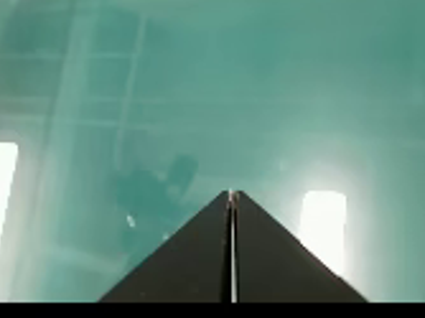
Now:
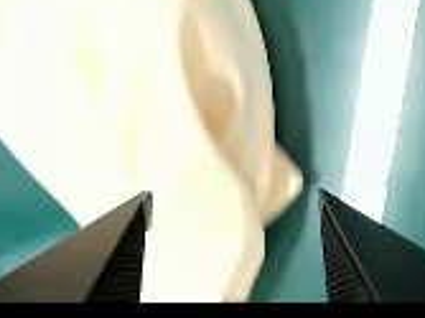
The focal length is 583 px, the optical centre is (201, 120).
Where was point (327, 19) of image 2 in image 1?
hidden
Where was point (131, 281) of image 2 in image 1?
on the gripper
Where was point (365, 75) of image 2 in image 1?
hidden
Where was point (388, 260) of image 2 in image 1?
on the gripper
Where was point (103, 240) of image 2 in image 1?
on the gripper
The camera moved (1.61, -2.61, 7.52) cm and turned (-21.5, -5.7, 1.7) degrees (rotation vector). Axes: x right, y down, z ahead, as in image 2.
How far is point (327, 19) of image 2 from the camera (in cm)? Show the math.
Same point in image 1: hidden, so can't triangulate
Depth by eye ≈ 32.4 cm
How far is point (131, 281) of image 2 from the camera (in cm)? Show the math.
Same point in image 1: it moves with the camera, so can't triangulate
Depth by eye ≈ 14.7 cm
